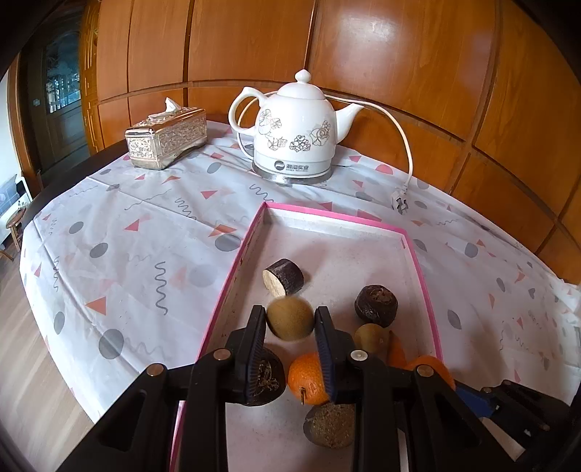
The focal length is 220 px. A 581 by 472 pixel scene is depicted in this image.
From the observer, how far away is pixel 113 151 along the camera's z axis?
1.514 feet

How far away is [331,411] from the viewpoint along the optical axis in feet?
0.368

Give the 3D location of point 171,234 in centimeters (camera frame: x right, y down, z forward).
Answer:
(-14.5, -2.4, 25.0)

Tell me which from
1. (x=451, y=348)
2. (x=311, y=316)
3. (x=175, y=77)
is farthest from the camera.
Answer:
(x=175, y=77)

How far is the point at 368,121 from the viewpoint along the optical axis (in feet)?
1.272

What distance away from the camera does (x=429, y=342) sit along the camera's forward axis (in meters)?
0.162

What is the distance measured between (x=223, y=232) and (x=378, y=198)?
27.2cm

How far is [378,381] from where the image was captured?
0.062 metres

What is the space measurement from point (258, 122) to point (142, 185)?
0.235 metres

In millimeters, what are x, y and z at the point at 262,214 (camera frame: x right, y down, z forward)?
(-30, -47, 262)

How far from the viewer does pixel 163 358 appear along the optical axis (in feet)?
0.477

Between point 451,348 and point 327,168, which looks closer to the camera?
point 451,348

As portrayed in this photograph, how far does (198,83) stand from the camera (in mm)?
458

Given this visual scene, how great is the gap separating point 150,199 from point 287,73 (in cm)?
39.4

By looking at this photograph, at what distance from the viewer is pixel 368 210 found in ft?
1.007

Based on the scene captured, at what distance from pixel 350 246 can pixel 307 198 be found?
110mm

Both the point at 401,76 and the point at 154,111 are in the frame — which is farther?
the point at 154,111

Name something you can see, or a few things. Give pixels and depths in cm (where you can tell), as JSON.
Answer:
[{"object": "green-brown round fruit", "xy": [290, 318], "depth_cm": 10.6}, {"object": "silver tissue box", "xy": [167, 139], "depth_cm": 35.4}, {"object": "dark round fruit", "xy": [376, 303], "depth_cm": 18.1}, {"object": "white floral kettle", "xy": [294, 134], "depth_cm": 30.4}, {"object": "pink-rimmed white tray", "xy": [236, 254]}]
